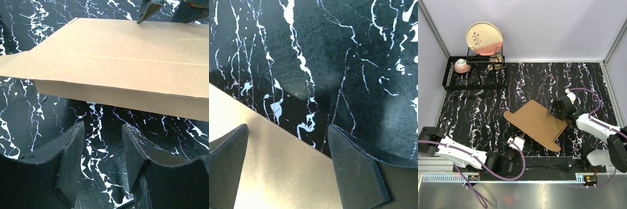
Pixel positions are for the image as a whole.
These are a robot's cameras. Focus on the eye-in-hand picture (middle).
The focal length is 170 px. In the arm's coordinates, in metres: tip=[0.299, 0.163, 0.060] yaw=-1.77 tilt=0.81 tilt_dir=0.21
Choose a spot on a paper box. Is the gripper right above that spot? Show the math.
Paper box: at (213, 126)
Going straight down, the gripper lands at: (287, 128)
Error right in the image ≈ -0.068 m
Error up in the image ≈ -0.001 m
Image right, in the arm's axes = (cos(yaw), sin(yaw)) = (cos(-1.77), sin(-1.77)) = (-0.198, -0.980)
Image up, in the arm's axes = (-sin(yaw), cos(yaw)) = (0.980, -0.198)
Move = error right × image right + error up × image up = -0.068 × (-0.198, -0.980) + (-0.001) × (0.980, -0.198) = (0.012, 0.067) m
Goal = tip + move = (0.299, 0.163) + (0.012, 0.067) = (0.311, 0.230) m
Length of the move = √(0.012² + 0.067²) = 0.068 m
Lined up (within 0.02 m)? 0.068 ≥ 0.02, so no
